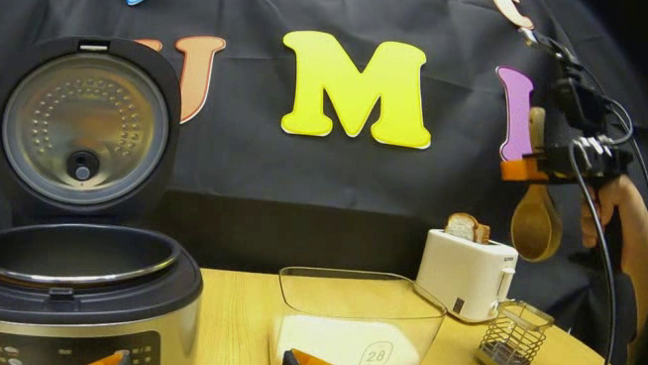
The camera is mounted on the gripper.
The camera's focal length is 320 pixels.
Depth reading at the round black-and-silver rice cooker near <73, 303>, in cm? Answer in a sentence.
Relative to the camera, the round black-and-silver rice cooker near <73, 303> sits at a depth of 11.8 centimeters.
Depth reading at the small white toaster near <466, 271>, in cm? Answer in a sentence.
Relative to the camera, the small white toaster near <466, 271> sits at a depth of 50.8 centimeters.
Depth reading at the surface at <298, 156>, in cm? Answer in a sentence.
Relative to the camera, the surface at <298, 156> sits at a depth of 62.9 centimeters.
